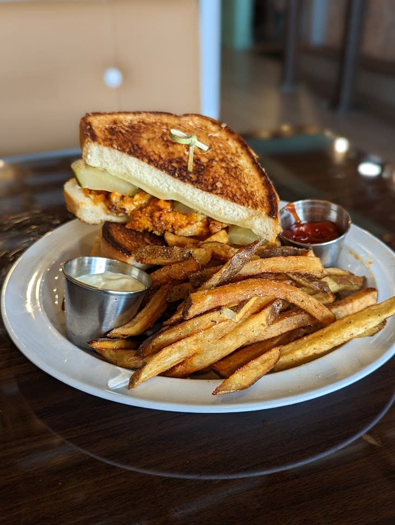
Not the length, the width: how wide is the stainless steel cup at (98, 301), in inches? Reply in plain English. The stainless steel cup at (98, 301) has a width of 2.1 inches.
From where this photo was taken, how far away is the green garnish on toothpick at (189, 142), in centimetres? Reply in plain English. The green garnish on toothpick at (189, 142) appears at a camera distance of 47.3 centimetres.
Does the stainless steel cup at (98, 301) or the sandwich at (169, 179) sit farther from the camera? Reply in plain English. Depth comparison of the stainless steel cup at (98, 301) and the sandwich at (169, 179): the farther is the sandwich.
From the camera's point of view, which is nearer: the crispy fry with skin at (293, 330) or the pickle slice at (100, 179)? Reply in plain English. In this photo, of the crispy fry with skin at (293, 330) and the pickle slice at (100, 179), the one closer to the camera is the crispy fry with skin.
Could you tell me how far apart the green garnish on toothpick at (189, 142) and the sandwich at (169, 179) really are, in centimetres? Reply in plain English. The estimated distance from the sandwich at (169, 179) to the green garnish on toothpick at (189, 142) is 4.1 centimetres.
